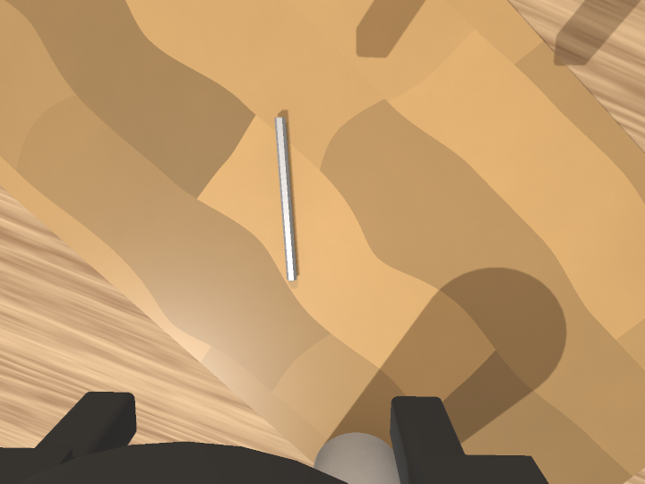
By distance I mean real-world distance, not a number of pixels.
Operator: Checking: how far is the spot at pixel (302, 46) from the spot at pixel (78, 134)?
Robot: About 120 millimetres.
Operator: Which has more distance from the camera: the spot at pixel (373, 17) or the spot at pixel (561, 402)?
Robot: The spot at pixel (561, 402).
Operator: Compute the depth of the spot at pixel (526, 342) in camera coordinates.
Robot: About 274 millimetres.
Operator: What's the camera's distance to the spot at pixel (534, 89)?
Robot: About 245 millimetres.
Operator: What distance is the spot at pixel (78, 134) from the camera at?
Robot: About 261 millimetres.
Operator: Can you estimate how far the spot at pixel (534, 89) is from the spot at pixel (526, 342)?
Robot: About 128 millimetres.
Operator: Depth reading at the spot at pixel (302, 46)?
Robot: About 246 millimetres.
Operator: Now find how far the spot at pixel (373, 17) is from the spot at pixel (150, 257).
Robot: About 163 millimetres.
